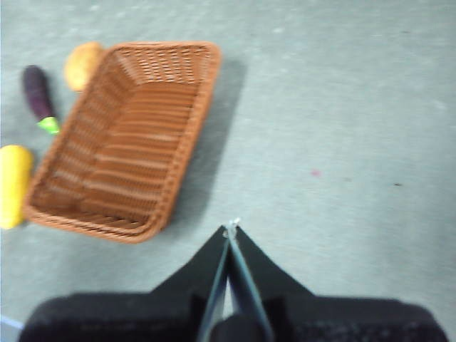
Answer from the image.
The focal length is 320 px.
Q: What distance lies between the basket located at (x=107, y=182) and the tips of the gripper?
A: about 0.37 meters
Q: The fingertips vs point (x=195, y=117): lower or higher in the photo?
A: lower
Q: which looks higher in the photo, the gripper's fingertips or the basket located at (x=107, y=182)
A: the basket located at (x=107, y=182)
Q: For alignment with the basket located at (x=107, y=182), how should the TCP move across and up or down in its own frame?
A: 0.18 meters to the left, 0.11 meters down
